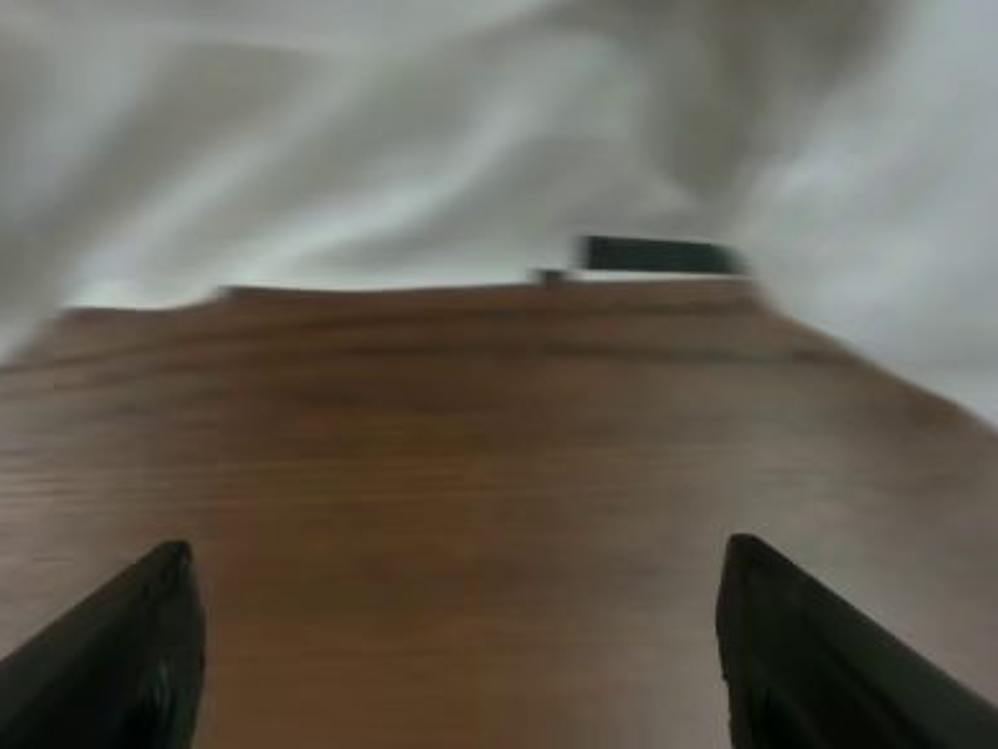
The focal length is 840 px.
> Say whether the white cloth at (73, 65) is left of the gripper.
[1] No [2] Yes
[2]
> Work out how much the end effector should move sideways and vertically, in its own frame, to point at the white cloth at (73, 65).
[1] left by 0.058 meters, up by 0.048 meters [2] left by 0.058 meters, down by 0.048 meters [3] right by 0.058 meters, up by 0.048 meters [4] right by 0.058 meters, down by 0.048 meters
[1]
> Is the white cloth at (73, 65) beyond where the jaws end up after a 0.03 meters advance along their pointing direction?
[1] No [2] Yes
[2]
